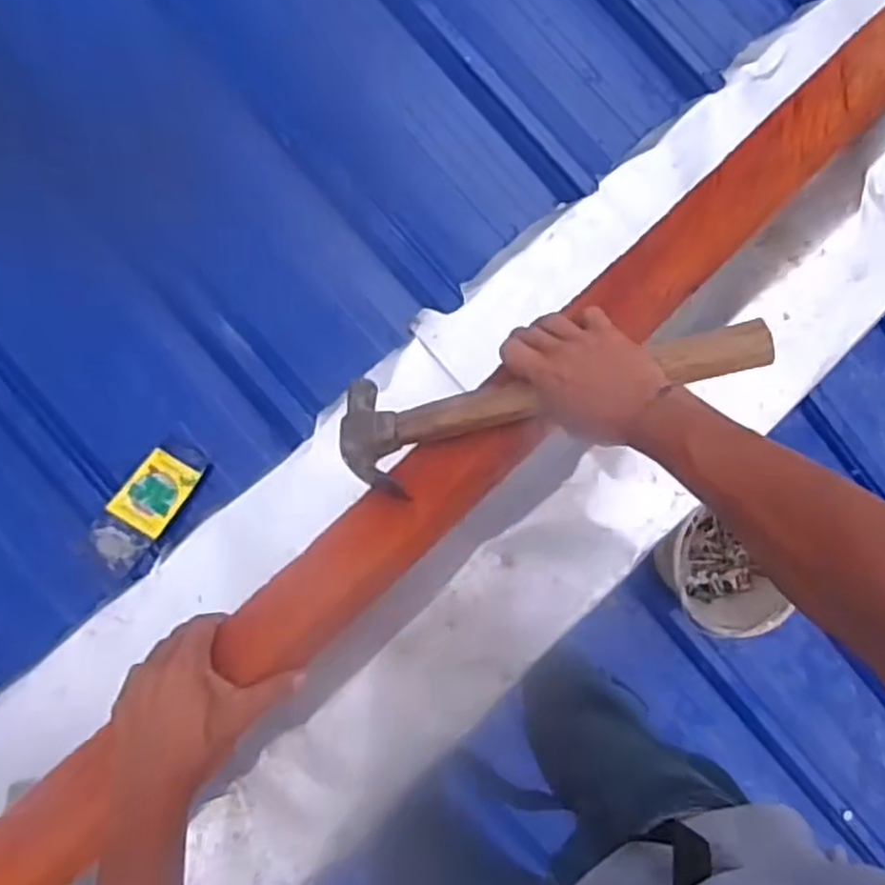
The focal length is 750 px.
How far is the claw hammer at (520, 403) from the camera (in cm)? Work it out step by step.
Opposite edges: (339, 425), (774, 360)
Real size parallel to the image plane ≈ 34.8 cm
Size in the image = √((774 - 339)² + (425 - 360)²) = 440 px
Distance from the camera = focal length · real size / size in the image = 750 · 34.8 / 440 = 59.3 cm
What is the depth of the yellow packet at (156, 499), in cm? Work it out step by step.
Opposite edges: (188, 442), (108, 568)
Real size parallel to the image plane ≈ 18.3 cm
Size in the image = √((188 - 108)² + (568 - 442)²) = 149 px
Distance from the camera = focal length · real size / size in the image = 750 · 18.3 / 149 = 92.1 cm
